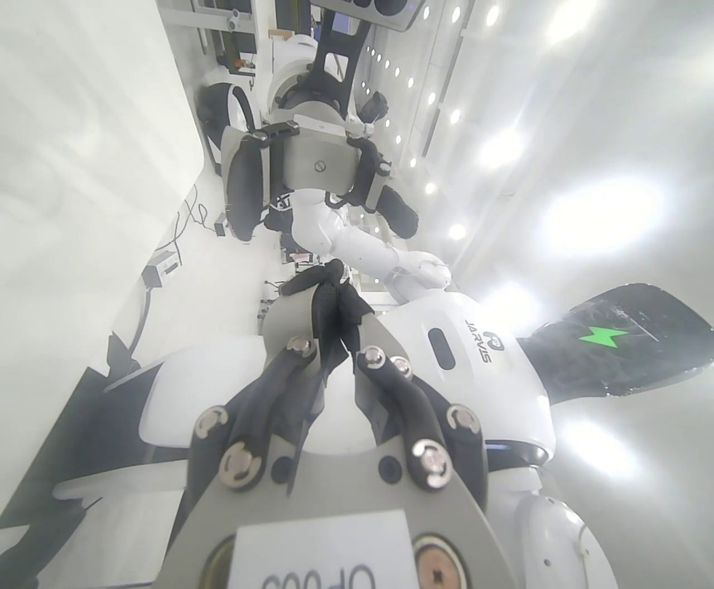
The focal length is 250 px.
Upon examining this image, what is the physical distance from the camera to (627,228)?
4.353m

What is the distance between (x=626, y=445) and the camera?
3.075m

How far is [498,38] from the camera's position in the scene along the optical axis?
17.850 feet

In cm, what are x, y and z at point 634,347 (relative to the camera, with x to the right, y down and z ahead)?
(45.8, 8.6, 39.1)

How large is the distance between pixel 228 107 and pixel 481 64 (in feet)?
22.741

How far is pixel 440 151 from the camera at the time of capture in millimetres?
7288

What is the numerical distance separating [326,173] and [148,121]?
44.9cm

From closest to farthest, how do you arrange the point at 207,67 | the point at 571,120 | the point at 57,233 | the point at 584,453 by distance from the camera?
1. the point at 57,233
2. the point at 207,67
3. the point at 584,453
4. the point at 571,120

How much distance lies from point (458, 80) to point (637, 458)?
26.661 ft

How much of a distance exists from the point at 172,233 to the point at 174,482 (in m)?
1.730

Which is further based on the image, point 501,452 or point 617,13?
point 617,13

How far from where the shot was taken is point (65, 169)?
11.23 inches

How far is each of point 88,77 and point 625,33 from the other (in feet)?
26.125

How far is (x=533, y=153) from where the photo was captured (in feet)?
19.925

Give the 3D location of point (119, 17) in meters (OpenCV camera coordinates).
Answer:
(-0.327, -0.402, 0.362)

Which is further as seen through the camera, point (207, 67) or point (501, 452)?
point (207, 67)

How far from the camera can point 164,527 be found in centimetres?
140.6

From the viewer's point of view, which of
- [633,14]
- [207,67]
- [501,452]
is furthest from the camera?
[633,14]

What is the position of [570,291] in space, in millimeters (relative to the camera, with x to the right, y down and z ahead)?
(4728, -14, 5181)

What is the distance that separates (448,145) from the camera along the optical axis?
707.6 cm

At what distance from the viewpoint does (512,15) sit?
511.5 cm

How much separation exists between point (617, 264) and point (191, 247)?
6.625m

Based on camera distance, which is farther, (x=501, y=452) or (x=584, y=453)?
(x=584, y=453)
